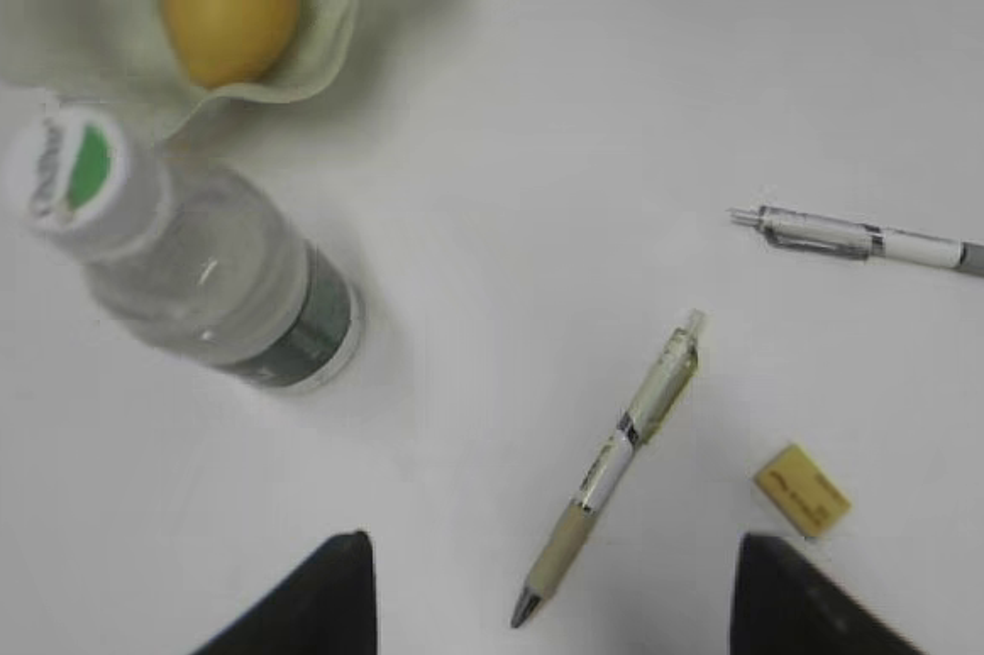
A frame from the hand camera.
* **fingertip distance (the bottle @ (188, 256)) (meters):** 0.173
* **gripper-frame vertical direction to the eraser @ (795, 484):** down
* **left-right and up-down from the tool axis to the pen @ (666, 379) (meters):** right: 0.051, then down: 0.052
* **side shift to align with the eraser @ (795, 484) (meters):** right: 0.099
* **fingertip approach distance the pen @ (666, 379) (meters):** 0.220
